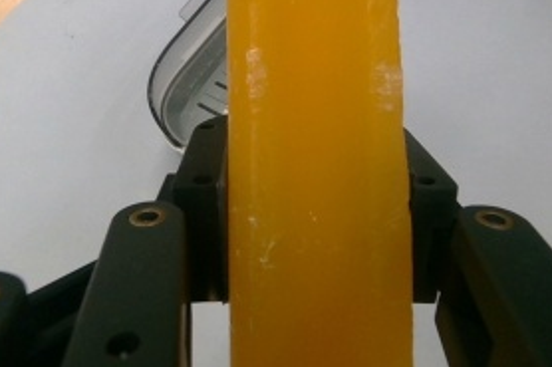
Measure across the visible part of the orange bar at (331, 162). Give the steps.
Actual span ≈ 3.2 cm
Edge pixels: (229, 162), (406, 162)
Apparent span = 406 - 229 = 177 px
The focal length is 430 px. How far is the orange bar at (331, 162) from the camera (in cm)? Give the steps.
Depth = focal length * actual span / apparent span = 430 * 3.2 / 177 = 7.8 cm
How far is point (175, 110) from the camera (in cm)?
23.2
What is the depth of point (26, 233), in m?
0.262
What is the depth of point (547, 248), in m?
0.067
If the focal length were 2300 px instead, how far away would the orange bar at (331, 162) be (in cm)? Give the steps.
Depth = focal length * actual span / apparent span = 2300 * 3.2 / 177 = 41.6 cm
